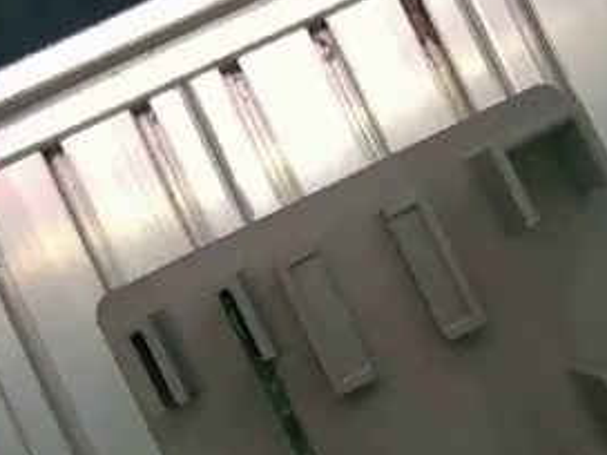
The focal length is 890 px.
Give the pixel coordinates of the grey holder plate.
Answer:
(507, 415)

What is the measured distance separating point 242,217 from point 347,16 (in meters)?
0.093

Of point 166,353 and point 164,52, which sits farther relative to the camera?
point 164,52

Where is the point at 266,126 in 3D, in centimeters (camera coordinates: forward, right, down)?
(36.6, -1.5, -4.2)

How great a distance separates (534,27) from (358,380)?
0.532 feet

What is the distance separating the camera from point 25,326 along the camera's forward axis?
36.2 cm

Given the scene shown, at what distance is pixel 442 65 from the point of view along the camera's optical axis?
37.0 cm

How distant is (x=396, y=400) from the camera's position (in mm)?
349

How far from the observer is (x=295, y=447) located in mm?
344

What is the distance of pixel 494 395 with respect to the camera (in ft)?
1.145

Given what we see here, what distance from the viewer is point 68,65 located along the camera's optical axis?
362mm

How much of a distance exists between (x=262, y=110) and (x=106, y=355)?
0.118 m

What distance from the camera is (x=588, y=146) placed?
0.317 metres

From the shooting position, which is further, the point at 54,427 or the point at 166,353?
the point at 54,427

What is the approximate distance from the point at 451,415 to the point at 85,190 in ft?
0.566

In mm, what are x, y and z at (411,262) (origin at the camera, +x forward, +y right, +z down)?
(344, 42, 13)

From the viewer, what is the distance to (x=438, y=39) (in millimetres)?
368
